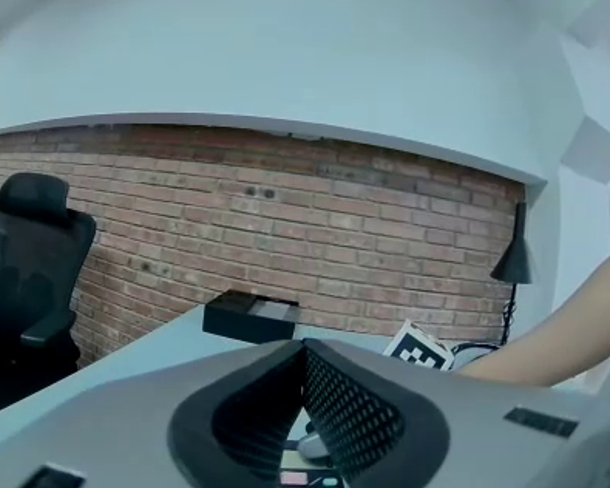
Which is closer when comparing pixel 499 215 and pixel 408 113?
pixel 408 113

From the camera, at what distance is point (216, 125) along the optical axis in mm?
806

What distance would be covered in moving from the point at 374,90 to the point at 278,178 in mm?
446

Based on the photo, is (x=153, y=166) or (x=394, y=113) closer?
(x=394, y=113)

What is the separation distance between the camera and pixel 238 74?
2.188 feet

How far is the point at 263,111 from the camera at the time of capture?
2.190 ft

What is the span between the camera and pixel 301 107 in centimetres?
66.5

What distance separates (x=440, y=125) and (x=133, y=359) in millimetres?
1051

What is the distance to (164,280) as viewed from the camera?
81.7 cm

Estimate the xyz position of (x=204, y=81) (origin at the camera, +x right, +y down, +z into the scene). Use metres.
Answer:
(-0.355, -0.569, 0.670)

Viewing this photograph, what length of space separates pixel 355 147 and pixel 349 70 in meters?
0.272

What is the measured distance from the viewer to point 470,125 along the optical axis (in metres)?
0.649

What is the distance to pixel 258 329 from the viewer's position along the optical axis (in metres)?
0.599

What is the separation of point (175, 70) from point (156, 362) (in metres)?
0.951

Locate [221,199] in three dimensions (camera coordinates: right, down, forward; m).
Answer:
(-0.304, -0.158, 0.809)

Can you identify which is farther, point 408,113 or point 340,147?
point 340,147

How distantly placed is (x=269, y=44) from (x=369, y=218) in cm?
73.3

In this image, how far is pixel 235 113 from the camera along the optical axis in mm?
669

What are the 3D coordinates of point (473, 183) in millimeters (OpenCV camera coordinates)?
(658, -229, 775)

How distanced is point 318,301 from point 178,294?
52.6cm

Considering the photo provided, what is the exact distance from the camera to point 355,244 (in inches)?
31.28
